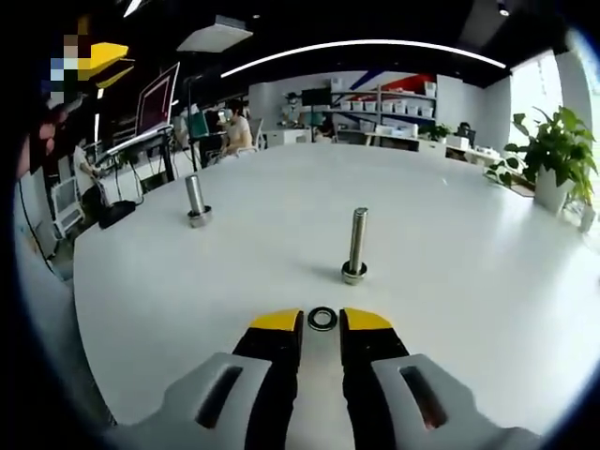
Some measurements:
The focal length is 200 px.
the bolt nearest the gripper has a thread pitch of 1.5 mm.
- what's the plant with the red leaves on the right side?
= its leaves are green, not red
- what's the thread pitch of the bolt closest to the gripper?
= its thread pitch is 1.5 mm.
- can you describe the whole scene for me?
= a wide fisheye view looks across a big white table in an office, with a two-fingered gripper at the bottom and a metal ring between its yellow tips. two metal bolts stand upright on the table and a potted plant is on the right. people, screens and shelves can be seen in the background under a dark ceiling with strip lights.
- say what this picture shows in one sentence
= a gripper's fingers are around a small metal ring above a white table where two metal bolts stand upright, with an office behind.
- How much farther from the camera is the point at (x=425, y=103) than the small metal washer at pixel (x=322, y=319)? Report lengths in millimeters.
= 3121
